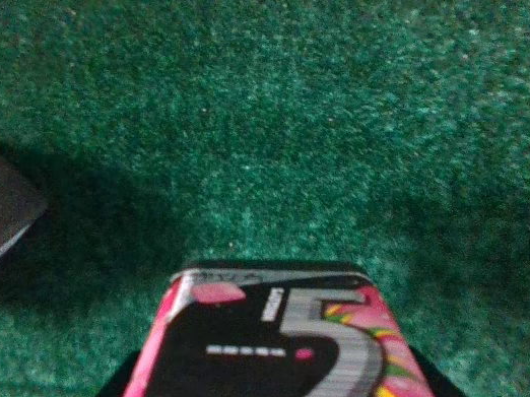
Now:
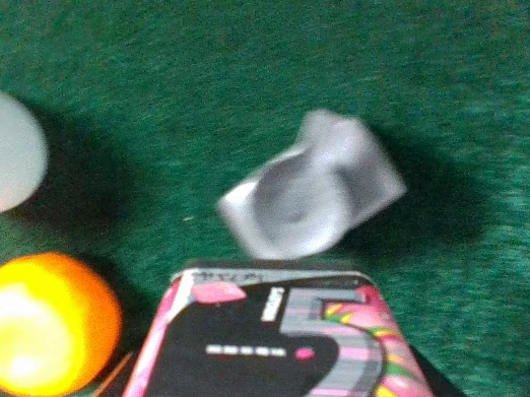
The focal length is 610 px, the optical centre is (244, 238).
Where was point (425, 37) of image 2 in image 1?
[14, 11]
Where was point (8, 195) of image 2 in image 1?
out of view
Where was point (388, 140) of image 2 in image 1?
[12, 161]
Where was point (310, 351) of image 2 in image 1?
moved
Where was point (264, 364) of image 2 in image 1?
moved
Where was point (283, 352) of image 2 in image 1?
moved
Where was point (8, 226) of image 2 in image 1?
out of view
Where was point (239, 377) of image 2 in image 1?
moved
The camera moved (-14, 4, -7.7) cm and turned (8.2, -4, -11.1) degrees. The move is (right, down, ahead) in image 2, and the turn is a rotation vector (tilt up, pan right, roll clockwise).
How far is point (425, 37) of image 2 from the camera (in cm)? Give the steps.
In image 1: (14, 11)
Lens distortion: small
Corrected for the turn = (14, 11) rotated by (-8.2, 4, 11.1) degrees = (107, 76)
Disparity in x = 107 - 425 = -318 px
Pixels from centre = 107 - 244 = -137 px
Depth = (focal length * move right - pixels from centre * move ahead) / disparity = (610 * (-14) - (-137) * (-7.7)) / (-318) = (-8540 - 1054.9) / (-318) = -9594.9 / (-318) = 30.2 cm
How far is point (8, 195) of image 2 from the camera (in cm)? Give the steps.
In image 1: out of view, so can't triangulate
Estimated depth ~ 30.1 cm
